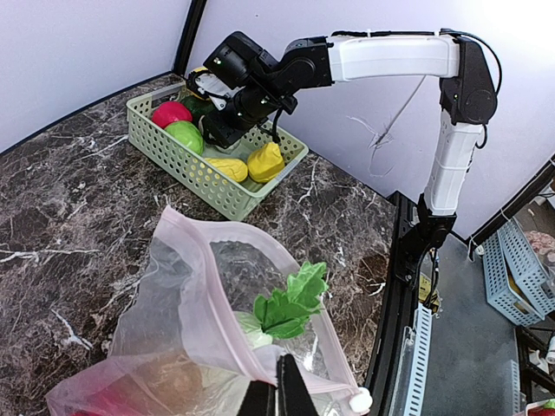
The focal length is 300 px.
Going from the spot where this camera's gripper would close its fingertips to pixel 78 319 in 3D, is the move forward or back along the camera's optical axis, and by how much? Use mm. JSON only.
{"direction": "forward", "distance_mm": 197}

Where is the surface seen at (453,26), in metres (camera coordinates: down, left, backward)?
(-0.398, -0.398, -0.477)

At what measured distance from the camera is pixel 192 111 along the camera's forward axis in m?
0.56

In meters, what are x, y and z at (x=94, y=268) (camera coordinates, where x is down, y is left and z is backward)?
(0.078, 0.231, -0.340)

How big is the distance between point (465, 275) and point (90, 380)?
81.4cm

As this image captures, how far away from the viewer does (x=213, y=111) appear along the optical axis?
0.46 metres

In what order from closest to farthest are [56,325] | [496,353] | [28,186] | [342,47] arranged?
1. [56,325]
2. [342,47]
3. [28,186]
4. [496,353]

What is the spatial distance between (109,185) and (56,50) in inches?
11.27

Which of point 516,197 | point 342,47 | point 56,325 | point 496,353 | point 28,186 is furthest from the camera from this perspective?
point 516,197

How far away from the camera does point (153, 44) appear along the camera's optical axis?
64.0 cm

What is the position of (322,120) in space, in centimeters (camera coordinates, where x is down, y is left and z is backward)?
(-23.6, -13.7, -75.5)

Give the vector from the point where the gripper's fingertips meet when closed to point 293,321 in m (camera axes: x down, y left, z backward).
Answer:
(0.024, -0.014, -0.104)

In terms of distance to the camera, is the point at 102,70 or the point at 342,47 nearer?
the point at 342,47

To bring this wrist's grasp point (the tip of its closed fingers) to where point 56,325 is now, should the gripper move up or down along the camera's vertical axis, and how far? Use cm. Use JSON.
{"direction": "down", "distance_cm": 8.4}

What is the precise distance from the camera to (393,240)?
620mm

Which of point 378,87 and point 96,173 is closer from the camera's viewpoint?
point 96,173

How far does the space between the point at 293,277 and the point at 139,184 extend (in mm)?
353

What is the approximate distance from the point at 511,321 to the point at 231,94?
89.7 cm

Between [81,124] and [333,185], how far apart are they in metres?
0.56

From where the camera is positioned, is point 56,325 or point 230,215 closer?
point 56,325

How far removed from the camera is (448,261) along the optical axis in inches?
25.89

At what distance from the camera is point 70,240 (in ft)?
1.14

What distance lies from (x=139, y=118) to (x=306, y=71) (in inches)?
11.63

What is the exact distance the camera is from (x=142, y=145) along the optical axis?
49.5 centimetres

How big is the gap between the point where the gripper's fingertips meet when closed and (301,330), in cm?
11.1

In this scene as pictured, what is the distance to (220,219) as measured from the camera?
0.48m

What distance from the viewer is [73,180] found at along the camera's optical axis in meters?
0.41
